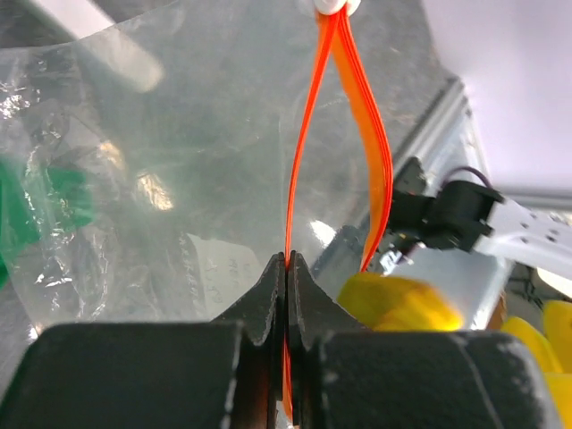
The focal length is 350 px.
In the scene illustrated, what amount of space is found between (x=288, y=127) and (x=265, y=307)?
0.336 meters

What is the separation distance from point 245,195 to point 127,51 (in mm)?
170

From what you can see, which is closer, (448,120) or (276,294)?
(276,294)

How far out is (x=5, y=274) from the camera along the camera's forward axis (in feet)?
0.827

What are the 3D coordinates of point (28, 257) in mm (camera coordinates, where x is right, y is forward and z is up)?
(-197, 259, -31)

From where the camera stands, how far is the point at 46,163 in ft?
0.851

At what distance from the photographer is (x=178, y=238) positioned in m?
0.334

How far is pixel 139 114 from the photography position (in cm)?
29.8

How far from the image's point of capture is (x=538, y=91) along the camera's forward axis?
1.925 ft

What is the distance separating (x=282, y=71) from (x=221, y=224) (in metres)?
0.183

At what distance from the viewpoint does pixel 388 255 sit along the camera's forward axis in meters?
0.565

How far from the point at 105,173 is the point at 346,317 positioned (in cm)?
26.7

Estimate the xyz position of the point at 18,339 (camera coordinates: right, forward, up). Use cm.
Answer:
(-20.6, 26.2, -9.3)

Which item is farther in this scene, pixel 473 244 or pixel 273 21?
pixel 473 244

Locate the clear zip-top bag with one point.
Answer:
(134, 170)

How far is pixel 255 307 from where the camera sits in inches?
3.55

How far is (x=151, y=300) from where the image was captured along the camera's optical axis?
1.065ft

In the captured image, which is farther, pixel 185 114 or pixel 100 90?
pixel 185 114
